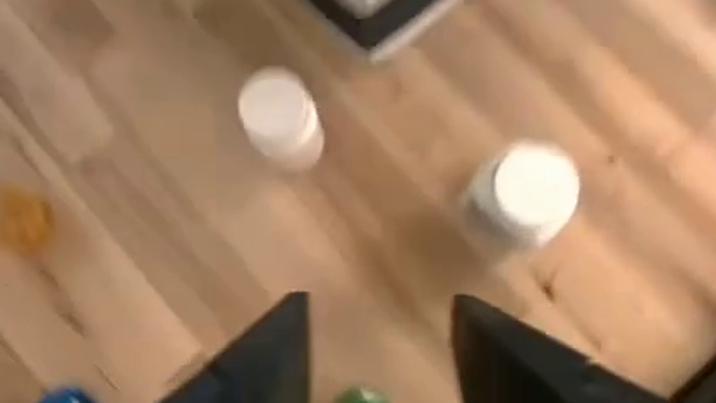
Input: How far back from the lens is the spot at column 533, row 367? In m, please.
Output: 0.074m
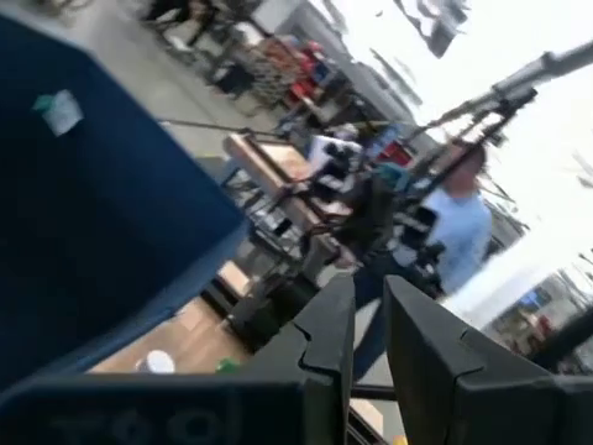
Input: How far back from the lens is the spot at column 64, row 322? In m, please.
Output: 0.443m
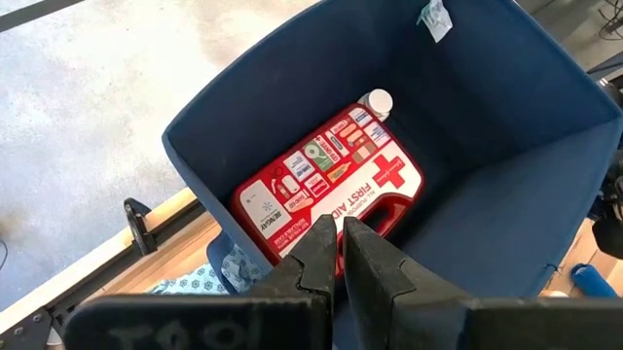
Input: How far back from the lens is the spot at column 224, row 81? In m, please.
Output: 0.247m
